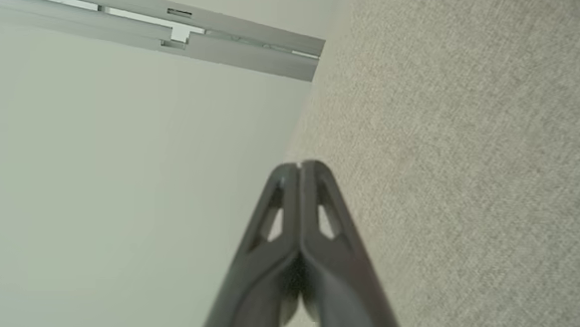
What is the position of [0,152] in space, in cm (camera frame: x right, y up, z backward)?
(-43.2, 1.7, -72.0)

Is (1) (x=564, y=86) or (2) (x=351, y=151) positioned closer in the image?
(1) (x=564, y=86)

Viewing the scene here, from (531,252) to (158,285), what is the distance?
33.46 inches

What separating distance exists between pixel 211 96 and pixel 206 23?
11.3 centimetres

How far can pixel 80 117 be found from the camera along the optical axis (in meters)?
0.714

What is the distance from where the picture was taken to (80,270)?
86.9cm

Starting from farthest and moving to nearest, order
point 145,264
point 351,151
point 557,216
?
point 145,264 → point 351,151 → point 557,216

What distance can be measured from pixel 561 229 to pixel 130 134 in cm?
67.6

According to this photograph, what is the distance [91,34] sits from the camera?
0.650 meters

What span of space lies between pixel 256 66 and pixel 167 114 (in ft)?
0.502

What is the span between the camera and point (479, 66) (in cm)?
20.1

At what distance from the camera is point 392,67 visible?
0.268m

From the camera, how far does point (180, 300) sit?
95.9cm

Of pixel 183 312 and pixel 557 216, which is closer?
pixel 557 216

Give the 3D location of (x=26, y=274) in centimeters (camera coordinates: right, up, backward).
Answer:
(-45.7, -19.4, -85.1)

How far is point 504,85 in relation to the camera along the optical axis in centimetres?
18.6

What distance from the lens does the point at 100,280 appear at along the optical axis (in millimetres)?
891

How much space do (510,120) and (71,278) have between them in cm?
86.7

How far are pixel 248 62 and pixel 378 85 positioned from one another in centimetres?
45.8

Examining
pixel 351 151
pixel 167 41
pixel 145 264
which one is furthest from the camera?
pixel 145 264

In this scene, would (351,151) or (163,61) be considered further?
(163,61)

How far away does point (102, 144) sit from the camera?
0.744 metres

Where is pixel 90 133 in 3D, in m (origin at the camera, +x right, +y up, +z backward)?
(-0.299, 0.045, -0.730)
